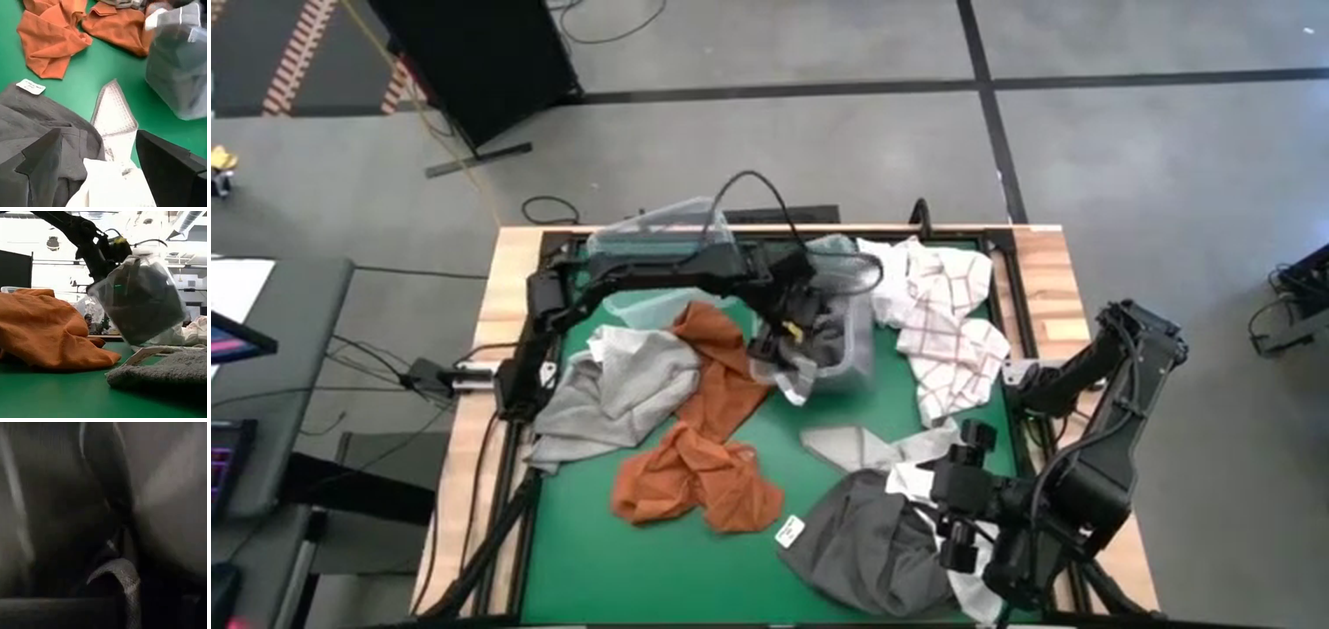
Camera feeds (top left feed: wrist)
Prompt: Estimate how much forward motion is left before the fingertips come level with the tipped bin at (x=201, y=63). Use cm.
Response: 15.6

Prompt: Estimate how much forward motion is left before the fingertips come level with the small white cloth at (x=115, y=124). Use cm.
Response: 22.9

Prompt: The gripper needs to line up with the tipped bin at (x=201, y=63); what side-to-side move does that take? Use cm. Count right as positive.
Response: +15.0

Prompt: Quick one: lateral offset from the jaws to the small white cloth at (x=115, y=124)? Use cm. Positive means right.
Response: +5.5

